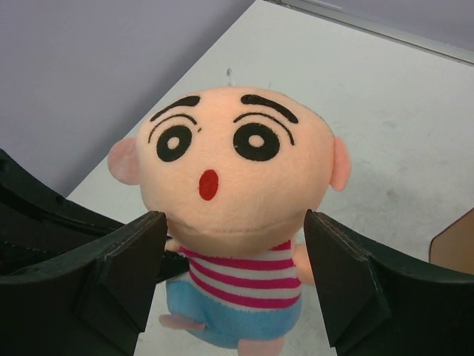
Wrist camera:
Q: How much space is there between your fingertips and the striped-shirt boy doll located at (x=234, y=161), in cm?
A: 3
